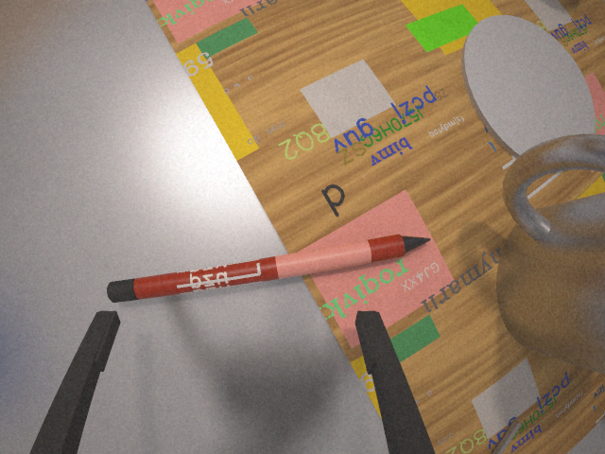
> Compute the distance from the fingertips to the pen. Use a full sentence.
Measured from the fingertips, the pen is 2.8 centimeters away.
> After going 5 centimeters forward, am I still short of the coaster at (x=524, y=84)?
yes
> How far is it, along the gripper's heading, from the fingertips to the point at (x=29, y=37)? Use a full sentence.
Depth-wise, along the approach, the point at (x=29, y=37) lies in front of the fingers by 13.5 centimeters.
